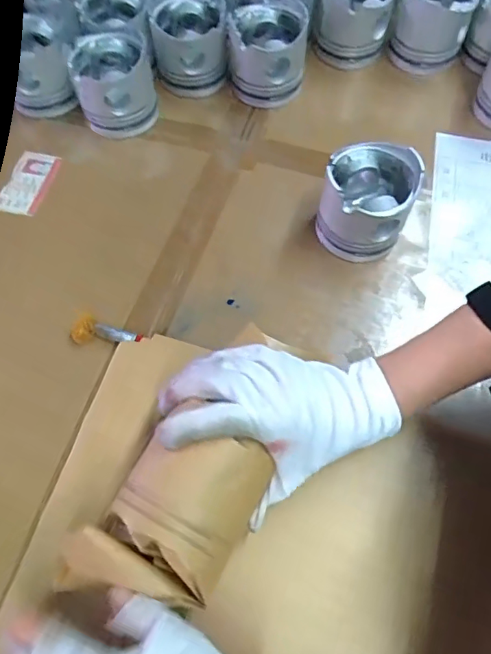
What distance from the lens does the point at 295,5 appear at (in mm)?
655

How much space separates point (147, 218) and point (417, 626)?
0.494 metres

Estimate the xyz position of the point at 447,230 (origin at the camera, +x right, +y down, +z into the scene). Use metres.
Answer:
(0.228, -0.109, 0.576)

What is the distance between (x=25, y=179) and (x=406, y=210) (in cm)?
44.6

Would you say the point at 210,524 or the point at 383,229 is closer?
the point at 210,524

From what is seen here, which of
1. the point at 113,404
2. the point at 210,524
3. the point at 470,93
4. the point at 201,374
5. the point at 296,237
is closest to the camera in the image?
the point at 210,524

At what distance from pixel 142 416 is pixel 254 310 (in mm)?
161

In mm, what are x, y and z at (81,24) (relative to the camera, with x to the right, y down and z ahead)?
(-206, -380, 639)

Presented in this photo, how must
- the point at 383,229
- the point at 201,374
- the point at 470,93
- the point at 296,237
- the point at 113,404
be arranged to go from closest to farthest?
1. the point at 201,374
2. the point at 113,404
3. the point at 383,229
4. the point at 296,237
5. the point at 470,93

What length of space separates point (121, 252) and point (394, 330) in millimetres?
320

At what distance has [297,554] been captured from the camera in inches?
15.52

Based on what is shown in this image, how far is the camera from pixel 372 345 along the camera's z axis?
0.509 meters

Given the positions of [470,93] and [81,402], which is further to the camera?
[470,93]

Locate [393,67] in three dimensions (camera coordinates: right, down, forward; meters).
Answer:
(0.206, -0.362, 0.711)

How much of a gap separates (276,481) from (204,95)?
20.91 inches

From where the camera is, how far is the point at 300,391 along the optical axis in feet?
1.196

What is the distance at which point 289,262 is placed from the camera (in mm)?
554

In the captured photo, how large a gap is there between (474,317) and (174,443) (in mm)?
227

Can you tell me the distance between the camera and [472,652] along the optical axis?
0.390 meters

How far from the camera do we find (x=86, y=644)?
30.1 cm

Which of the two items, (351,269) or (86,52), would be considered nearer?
(351,269)

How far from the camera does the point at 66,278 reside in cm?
56.4

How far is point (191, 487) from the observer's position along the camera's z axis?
338 millimetres
